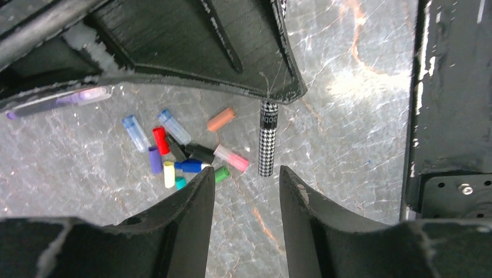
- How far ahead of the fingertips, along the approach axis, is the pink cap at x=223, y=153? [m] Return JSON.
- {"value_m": 0.082}
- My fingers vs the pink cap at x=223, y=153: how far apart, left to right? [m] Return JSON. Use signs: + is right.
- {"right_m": -0.027}
